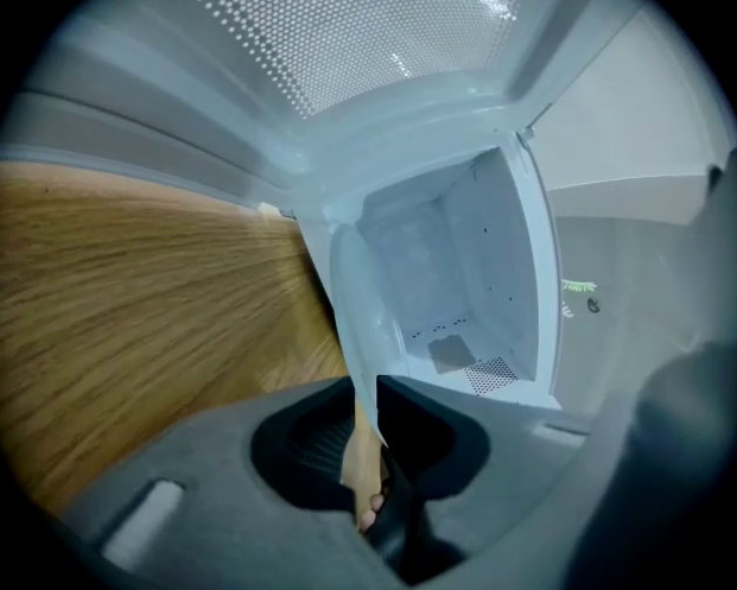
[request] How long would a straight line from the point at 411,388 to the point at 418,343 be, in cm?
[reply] 32.0 cm
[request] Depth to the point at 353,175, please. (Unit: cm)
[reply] 12.5 cm
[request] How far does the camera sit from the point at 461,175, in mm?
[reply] 195 mm
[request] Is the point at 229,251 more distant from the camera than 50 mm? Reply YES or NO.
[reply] YES
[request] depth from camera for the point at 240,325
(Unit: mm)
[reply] 90 mm
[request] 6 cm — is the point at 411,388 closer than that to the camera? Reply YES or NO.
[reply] NO
